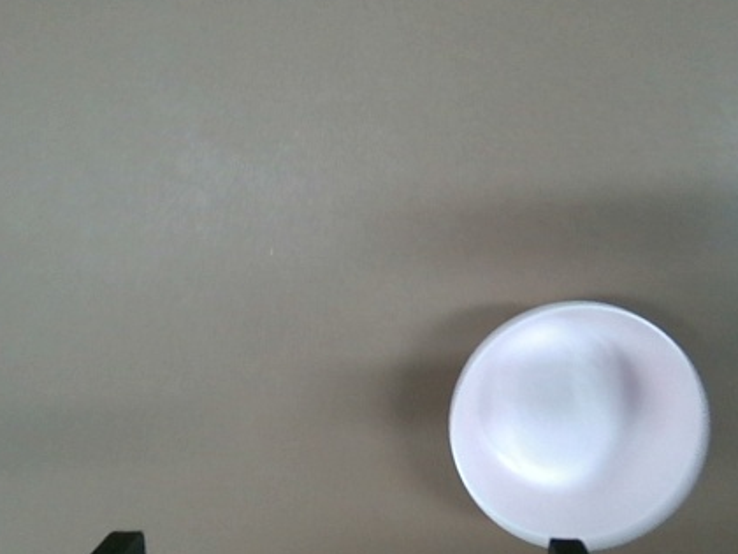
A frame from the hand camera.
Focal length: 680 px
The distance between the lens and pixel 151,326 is 14.4 inches.
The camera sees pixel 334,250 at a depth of 14.0 inches.
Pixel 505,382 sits 13.8 inches from the camera.
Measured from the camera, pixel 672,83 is 13.3 inches away.
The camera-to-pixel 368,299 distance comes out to 14.1 inches.
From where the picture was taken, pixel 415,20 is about 13.6 inches away.
